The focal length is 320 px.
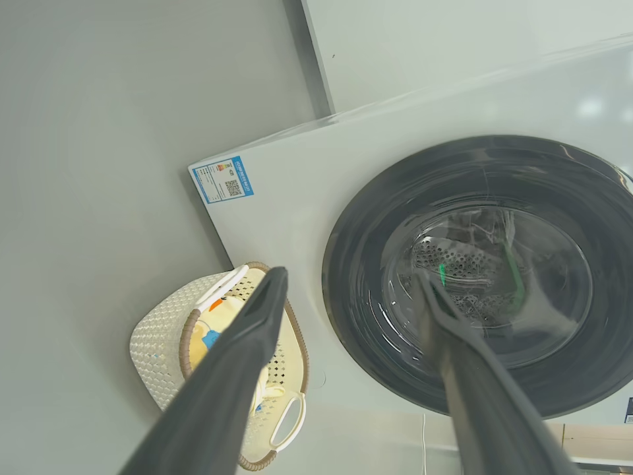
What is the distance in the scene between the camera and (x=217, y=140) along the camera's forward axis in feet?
2.286

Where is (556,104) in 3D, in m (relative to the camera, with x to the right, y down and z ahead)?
(0.265, -0.147, 0.329)

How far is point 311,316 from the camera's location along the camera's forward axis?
63.4 centimetres

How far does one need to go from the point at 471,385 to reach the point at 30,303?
48.9cm

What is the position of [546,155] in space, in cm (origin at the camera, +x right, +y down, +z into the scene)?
(25.8, -9.2, 33.7)

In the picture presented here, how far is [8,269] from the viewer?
37.9 centimetres

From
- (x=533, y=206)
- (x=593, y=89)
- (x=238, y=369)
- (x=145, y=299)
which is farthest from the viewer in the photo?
(x=145, y=299)

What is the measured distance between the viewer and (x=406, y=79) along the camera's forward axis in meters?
0.944

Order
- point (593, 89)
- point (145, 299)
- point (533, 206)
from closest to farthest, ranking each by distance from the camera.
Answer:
point (593, 89) → point (533, 206) → point (145, 299)

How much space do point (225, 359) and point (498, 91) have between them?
1.326 ft

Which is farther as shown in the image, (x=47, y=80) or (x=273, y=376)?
(x=273, y=376)

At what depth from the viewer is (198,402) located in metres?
0.069

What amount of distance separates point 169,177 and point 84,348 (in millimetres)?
288

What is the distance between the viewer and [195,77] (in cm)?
66.3

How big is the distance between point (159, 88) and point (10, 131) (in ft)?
0.819

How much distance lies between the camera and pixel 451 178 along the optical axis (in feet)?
1.304

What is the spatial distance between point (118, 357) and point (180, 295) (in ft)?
0.370

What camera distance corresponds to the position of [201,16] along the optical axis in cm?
69.8

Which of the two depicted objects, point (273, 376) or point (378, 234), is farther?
point (273, 376)

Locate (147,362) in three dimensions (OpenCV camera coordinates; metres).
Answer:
(-0.218, 0.163, 0.443)

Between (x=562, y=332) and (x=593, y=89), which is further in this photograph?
(x=562, y=332)

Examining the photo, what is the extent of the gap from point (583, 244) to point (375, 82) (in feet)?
2.571

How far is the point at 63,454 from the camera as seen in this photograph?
1.323 feet
